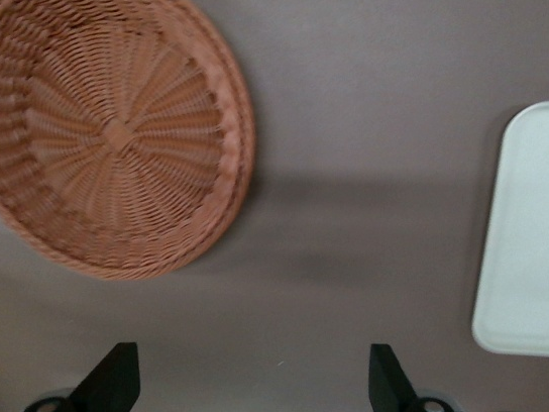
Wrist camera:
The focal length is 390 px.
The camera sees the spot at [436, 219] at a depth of 16.0 in.
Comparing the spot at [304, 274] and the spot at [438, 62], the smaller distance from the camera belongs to the spot at [438, 62].
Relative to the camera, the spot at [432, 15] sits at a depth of 14.2 in.
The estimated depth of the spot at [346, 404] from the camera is 18.9 in.
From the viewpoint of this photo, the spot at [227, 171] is 15.4 in away.
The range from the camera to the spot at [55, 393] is 21.3 in.
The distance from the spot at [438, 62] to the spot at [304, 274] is 10.1 in.
